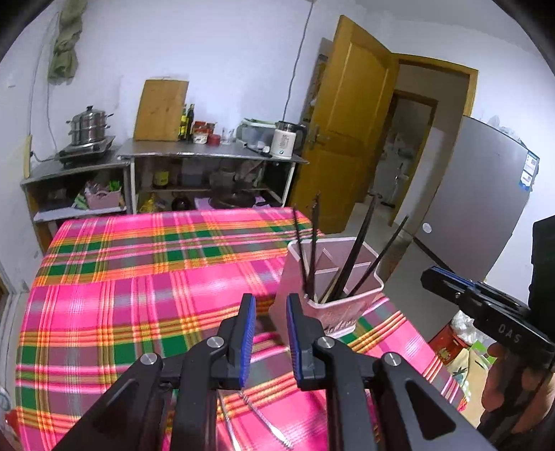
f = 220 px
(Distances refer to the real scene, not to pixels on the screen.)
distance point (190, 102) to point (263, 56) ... 2.2 ft
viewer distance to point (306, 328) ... 0.3 ft
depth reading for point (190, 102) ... 4.2 ft
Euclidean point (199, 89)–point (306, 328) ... 5.4 ft
